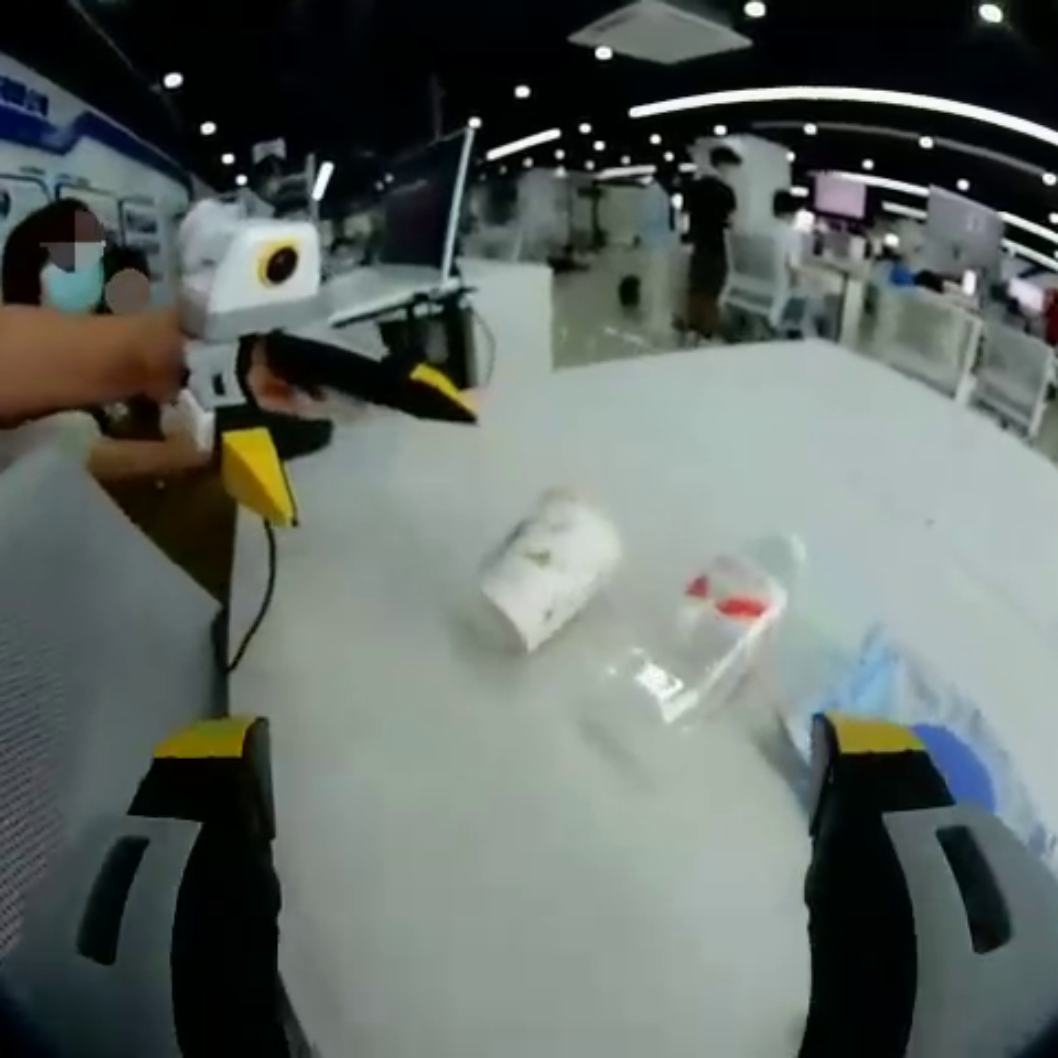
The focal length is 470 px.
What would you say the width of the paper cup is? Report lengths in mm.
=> Something like 59 millimetres.
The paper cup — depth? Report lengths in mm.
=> Roughly 257 millimetres from the viewpoint.
